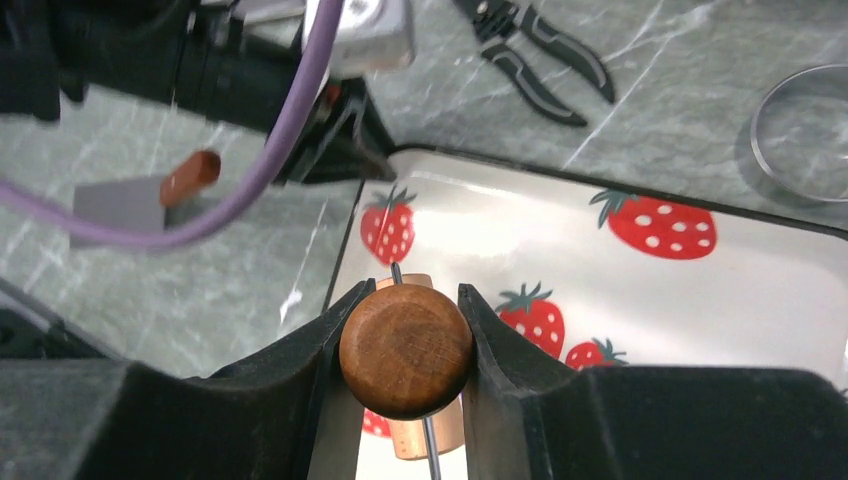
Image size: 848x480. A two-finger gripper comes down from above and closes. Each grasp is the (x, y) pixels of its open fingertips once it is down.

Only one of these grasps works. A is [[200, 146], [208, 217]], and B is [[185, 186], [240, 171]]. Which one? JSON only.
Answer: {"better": "A", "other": "slips"}

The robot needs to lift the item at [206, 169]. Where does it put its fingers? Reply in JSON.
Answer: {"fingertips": [[195, 145], [198, 227]]}

